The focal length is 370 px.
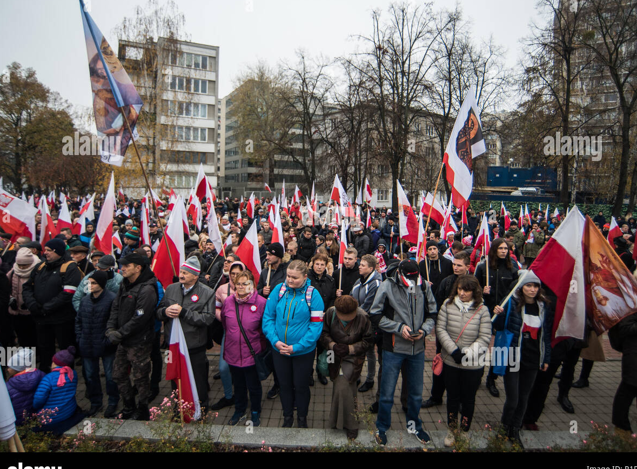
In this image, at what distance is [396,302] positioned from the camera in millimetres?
3985

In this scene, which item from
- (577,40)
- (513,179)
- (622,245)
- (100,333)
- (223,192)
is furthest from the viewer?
(223,192)

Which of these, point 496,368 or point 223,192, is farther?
point 223,192

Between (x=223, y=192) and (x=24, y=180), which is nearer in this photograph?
(x=24, y=180)

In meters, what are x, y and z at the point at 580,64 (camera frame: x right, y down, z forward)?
(15.35, -9.98, 21.17)

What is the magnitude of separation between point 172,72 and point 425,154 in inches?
894

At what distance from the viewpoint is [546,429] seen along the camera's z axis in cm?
425

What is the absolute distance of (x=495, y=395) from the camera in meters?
5.10

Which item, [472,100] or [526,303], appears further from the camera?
[472,100]

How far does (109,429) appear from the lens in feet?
12.8

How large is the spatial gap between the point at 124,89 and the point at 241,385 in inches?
166

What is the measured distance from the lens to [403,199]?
774 centimetres

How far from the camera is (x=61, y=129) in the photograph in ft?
134

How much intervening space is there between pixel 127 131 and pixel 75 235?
477 cm

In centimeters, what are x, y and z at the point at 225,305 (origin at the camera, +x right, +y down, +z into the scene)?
(-113, 87, 450)

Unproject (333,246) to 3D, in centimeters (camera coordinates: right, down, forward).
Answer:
(34, 27, 808)

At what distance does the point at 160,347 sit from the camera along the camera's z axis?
5.55 metres

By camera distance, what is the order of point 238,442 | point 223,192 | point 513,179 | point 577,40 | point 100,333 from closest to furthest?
point 238,442
point 100,333
point 577,40
point 513,179
point 223,192

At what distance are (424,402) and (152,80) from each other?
30.5 m

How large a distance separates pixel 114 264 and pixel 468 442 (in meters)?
4.73

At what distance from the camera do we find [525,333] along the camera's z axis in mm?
3924

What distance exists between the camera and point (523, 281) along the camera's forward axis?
3.98 meters

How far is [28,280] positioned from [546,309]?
6.66 meters
